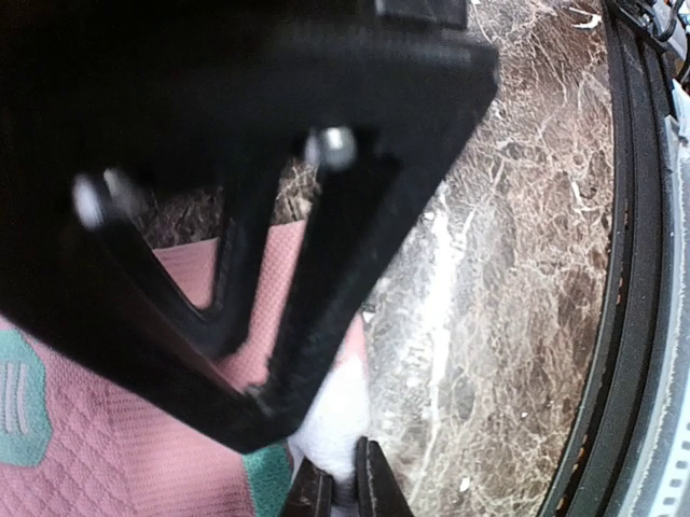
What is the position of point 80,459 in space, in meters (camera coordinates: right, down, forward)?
(-0.075, 0.058, 0.079)

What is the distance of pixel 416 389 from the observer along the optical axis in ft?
0.376

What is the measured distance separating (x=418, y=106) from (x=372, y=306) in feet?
0.285

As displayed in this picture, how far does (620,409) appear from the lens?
4.91 inches

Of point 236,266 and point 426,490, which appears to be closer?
point 236,266

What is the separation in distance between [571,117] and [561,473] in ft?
0.553

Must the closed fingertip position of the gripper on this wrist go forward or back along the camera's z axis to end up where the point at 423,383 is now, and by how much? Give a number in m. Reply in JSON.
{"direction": "forward", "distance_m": 0.025}

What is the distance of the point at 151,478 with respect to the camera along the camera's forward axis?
8.3cm

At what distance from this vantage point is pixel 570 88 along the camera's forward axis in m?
0.161

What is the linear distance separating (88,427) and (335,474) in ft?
0.234

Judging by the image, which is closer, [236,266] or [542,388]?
[236,266]

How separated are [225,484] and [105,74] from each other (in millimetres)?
102

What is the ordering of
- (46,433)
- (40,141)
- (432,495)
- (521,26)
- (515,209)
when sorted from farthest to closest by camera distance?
(521,26)
(515,209)
(432,495)
(46,433)
(40,141)

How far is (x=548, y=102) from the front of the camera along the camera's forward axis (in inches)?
6.05

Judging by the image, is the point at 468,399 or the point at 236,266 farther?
the point at 468,399

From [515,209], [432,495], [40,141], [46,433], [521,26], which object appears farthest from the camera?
[521,26]

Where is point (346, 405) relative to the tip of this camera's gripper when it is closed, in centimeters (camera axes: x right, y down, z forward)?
(0.1, -1.4, 0.1)

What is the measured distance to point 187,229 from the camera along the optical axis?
11.4 centimetres

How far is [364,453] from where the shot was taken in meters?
0.078

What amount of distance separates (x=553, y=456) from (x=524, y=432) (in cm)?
2.1

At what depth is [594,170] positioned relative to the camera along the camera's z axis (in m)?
0.150

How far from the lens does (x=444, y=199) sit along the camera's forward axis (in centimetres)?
13.1

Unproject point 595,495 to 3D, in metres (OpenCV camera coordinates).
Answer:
(0.117, 0.106, 0.114)

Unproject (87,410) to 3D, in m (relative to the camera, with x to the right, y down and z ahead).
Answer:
(-0.072, 0.044, 0.084)

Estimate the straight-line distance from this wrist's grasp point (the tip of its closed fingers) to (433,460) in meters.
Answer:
0.040

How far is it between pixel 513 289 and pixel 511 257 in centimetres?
1.2

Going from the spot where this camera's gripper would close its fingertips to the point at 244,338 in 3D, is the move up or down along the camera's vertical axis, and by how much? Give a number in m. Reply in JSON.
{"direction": "up", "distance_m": 0.030}
